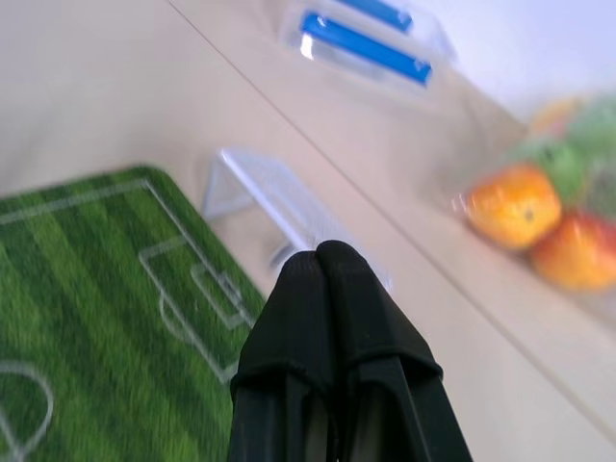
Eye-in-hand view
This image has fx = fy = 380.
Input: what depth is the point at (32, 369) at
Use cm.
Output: Its depth is about 15.0 centimetres.
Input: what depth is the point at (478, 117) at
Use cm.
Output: Its depth is about 52.6 centimetres.
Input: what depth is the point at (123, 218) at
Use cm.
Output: Its depth is about 21.2 centimetres.
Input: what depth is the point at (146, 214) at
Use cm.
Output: Its depth is about 22.0 centimetres.
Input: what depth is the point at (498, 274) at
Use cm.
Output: Its depth is about 30.3 centimetres.
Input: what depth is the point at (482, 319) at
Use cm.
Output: Its depth is about 26.5 centimetres.
